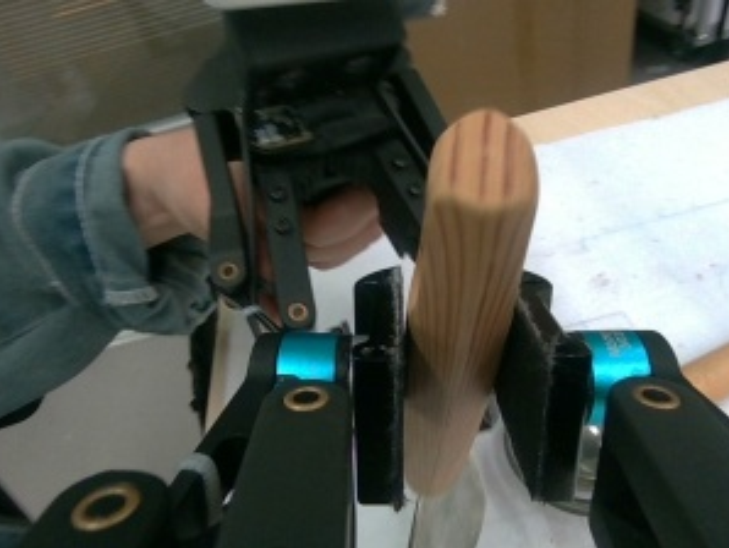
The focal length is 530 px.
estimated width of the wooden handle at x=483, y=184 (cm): 1.7
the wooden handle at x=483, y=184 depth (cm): 7.1
